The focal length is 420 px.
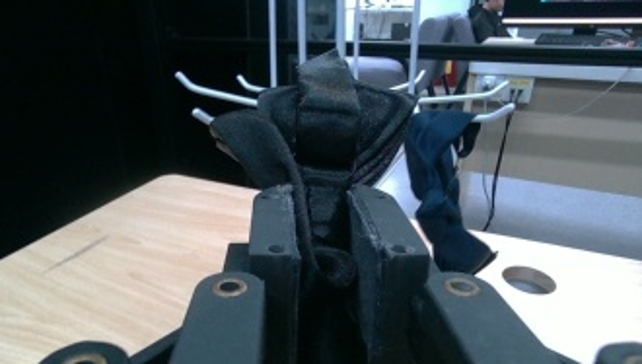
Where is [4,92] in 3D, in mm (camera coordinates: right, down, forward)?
(-808, -230, 1023)

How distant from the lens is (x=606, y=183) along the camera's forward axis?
1.388 meters

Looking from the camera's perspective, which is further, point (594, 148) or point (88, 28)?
point (594, 148)

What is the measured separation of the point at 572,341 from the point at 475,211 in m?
1.384

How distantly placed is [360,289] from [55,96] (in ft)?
4.376

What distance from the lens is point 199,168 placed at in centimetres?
158.7

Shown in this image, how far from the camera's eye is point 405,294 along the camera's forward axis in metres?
0.079

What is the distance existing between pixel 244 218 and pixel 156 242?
115mm

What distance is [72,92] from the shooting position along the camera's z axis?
1.198 m

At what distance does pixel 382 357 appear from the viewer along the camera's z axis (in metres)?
0.082

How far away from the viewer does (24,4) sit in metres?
1.044

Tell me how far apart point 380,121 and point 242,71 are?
1329 mm

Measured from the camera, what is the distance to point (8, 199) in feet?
3.502

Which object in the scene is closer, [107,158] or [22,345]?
[22,345]

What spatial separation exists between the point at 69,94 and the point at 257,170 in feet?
4.291

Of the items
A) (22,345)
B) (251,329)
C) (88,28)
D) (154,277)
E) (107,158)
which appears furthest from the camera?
(107,158)

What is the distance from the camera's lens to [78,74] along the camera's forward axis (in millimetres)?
1208

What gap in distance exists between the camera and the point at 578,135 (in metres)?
1.369

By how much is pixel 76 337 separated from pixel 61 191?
1033 millimetres

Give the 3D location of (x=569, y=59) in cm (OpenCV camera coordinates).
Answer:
(59.1, -29.2, 107.2)

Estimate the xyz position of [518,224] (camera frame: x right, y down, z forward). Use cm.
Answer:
(83.8, 18.5, 186.6)

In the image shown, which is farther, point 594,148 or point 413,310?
point 594,148

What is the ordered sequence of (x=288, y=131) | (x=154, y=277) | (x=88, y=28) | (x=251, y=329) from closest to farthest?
(x=251, y=329) < (x=288, y=131) < (x=154, y=277) < (x=88, y=28)
